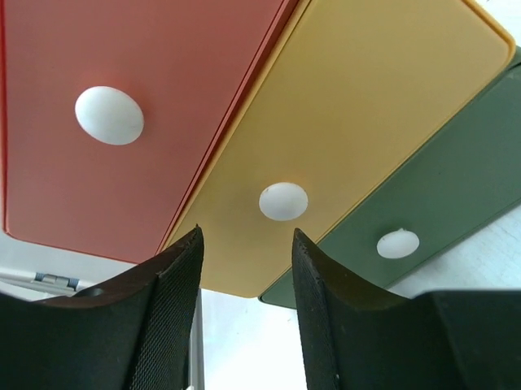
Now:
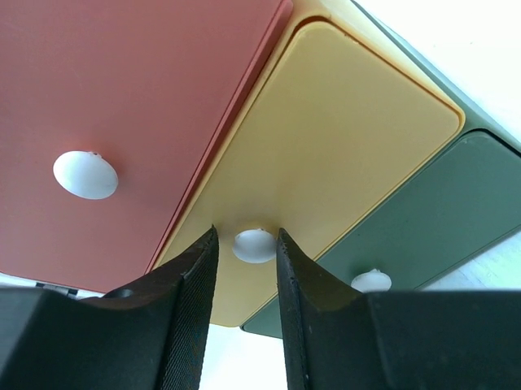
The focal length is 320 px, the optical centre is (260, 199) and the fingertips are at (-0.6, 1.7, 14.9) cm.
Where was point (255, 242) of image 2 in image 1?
[284, 196]
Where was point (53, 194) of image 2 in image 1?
[73, 140]
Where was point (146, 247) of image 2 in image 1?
[168, 205]
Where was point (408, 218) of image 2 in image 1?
[440, 169]
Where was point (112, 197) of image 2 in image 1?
[137, 143]
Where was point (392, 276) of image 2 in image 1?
[421, 235]
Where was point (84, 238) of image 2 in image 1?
[104, 193]
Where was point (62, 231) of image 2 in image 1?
[81, 186]
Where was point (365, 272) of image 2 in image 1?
[392, 231]
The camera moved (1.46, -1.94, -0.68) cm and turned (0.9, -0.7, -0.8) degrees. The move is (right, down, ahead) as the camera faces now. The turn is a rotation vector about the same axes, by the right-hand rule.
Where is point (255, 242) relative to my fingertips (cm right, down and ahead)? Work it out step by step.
In image 1: (284, 196)
Lens distortion: small
With the camera's turn undone = (284, 196) rotated by (-0.9, 0.7, 0.8) degrees = (288, 201)
Parallax in y = 201 − 242 = -41 px
Pixels from centre = 201 − 199 = 2 px
Depth = (focal length × move down − pixels from centre × move ahead) ÷ parallax = (320 × (-1.94) − 2 × (-0.68)) ÷ (-41) = (-620.8 − (-1.36)) ÷ (-41) = -619.44 ÷ (-41) = 15.1 cm
Right of the camera = (x − centre x) × depth ÷ focal length = (255 − 260) × 15.1 ÷ 320 = -0.2 cm
Down from the camera = (y − centre y) × depth ÷ focal length = (242 − 199) × 15.1 ÷ 320 = 2.0 cm
From the fingertips = (right, down, depth) − fingertips = (-0.2, 2.0, 15.1) − (-0.6, 1.7, 14.9) = (0.4, 0.3, 0.2) cm
Between the fingers? yes
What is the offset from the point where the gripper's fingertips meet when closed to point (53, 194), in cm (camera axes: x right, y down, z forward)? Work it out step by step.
In image 1: (73, 140)
Lens distortion: small
With the camera's turn undone = (73, 140) rotated by (-0.9, 0.7, 0.8) degrees = (80, 143)
Parallax in y = 143 − 194 = -51 px
Pixels from centre = 143 − 199 = -56 px
Depth = (focal length × move down − pixels from centre × move ahead) ÷ parallax = (320 × (-1.94) − (-56) × (-0.68)) ÷ (-51) = (-620.8 − 38.08) ÷ (-51) = -658.88 ÷ (-51) = 12.9 cm
Right of the camera ≈ -8.5 cm
Down from the camera ≈ -0.2 cm
From the fingertips = (right, down, depth) − fingertips = (-8.5, -0.2, 12.9) − (-0.6, 1.7, 14.9) = (-7.9, -1.9, -2.0) cm
Between the fingers? no
